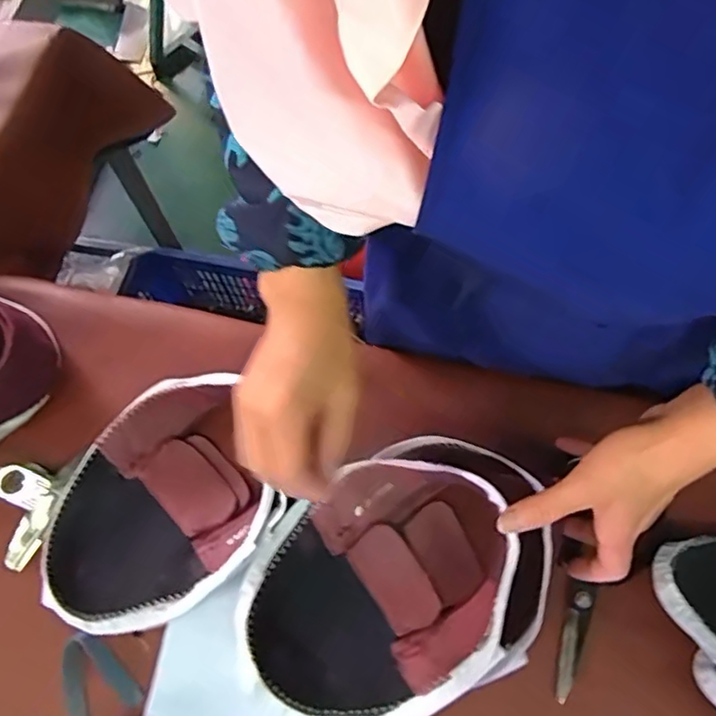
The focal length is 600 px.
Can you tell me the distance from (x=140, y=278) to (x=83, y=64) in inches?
16.65

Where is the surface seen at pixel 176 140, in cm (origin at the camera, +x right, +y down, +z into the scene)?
(-55.7, -66.5, 182.8)

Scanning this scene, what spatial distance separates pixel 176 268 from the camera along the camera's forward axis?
1181 millimetres

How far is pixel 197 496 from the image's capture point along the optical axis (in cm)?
51.3

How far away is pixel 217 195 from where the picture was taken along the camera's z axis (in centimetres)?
195.0

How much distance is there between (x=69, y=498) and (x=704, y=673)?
1.673 ft

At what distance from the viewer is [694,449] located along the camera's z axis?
14.45 inches

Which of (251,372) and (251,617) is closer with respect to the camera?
(251,372)

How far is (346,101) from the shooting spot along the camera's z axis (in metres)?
0.225

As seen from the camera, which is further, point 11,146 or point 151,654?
point 11,146

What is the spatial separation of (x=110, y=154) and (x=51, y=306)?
0.568m

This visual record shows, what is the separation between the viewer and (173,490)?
1.676 ft

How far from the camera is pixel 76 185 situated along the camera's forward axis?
88.9 cm

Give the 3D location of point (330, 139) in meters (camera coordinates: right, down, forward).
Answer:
(-0.011, -0.088, 0.240)

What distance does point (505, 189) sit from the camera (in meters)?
0.251

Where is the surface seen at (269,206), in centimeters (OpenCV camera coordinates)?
(-5.5, -9.4, 37.0)

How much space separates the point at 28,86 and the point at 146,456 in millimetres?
575

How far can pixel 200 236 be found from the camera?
189.9 centimetres

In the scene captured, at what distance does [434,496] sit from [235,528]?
17.3cm

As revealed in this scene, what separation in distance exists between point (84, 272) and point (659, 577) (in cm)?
126.5

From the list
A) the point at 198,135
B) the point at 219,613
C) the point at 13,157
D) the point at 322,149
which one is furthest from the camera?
the point at 198,135

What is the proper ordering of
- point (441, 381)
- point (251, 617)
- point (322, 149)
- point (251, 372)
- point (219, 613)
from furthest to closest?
1. point (441, 381)
2. point (219, 613)
3. point (251, 617)
4. point (251, 372)
5. point (322, 149)
